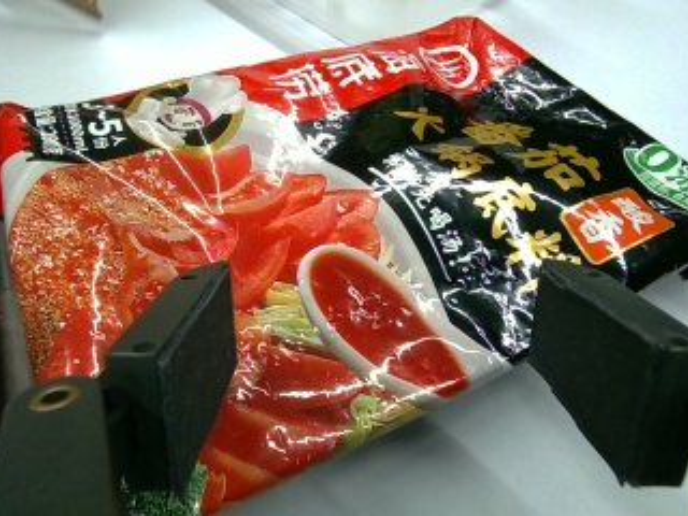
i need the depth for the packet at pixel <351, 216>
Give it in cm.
13 centimeters.
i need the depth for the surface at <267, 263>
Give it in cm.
12 centimeters.
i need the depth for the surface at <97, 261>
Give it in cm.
11 centimeters.
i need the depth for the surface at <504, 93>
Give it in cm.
18 centimeters.
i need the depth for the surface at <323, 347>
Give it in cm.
11 centimeters.
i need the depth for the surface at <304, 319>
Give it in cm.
11 centimeters.
